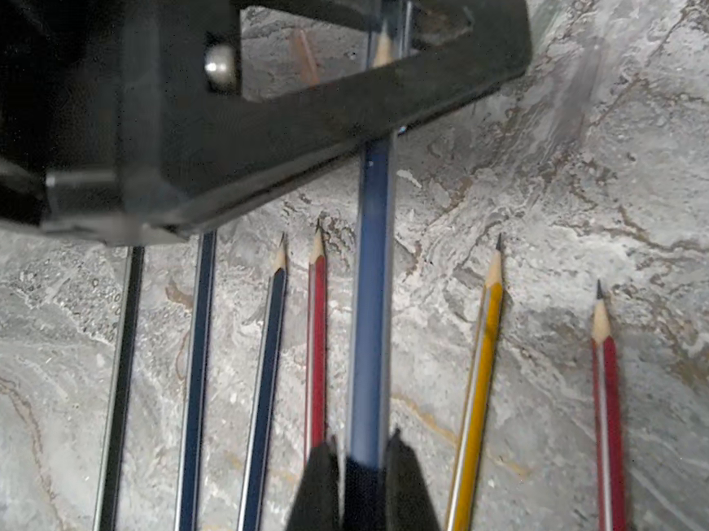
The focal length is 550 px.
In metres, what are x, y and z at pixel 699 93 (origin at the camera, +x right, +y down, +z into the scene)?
(0.131, -0.061, 0.195)

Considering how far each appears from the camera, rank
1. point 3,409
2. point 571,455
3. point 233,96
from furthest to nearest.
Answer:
1. point 3,409
2. point 571,455
3. point 233,96

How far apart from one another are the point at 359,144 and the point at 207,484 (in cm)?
17.4

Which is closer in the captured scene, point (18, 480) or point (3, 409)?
point (18, 480)

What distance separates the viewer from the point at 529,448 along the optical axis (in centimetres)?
18.6

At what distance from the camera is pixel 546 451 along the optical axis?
0.602 feet

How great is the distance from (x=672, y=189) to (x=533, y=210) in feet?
0.160

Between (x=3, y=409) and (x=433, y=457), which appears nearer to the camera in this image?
(x=433, y=457)

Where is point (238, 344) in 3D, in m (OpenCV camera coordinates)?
(-0.050, 0.030, 0.250)

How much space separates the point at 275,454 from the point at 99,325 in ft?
0.413

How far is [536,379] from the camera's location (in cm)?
19.2

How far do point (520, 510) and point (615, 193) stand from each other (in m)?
0.106

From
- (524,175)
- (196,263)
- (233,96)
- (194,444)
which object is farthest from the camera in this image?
(196,263)

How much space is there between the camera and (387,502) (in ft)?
0.277

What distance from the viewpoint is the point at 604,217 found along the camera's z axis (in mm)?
197

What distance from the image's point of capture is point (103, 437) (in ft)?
0.843

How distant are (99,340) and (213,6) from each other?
0.775 feet

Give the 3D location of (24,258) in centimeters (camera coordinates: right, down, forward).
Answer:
(-19.7, -0.7, 33.9)

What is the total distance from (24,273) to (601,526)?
32.0cm

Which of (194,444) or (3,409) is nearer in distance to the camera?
(194,444)

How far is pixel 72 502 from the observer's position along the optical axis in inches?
10.26

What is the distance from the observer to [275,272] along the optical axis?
0.821 feet

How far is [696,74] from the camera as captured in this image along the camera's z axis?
0.198 metres
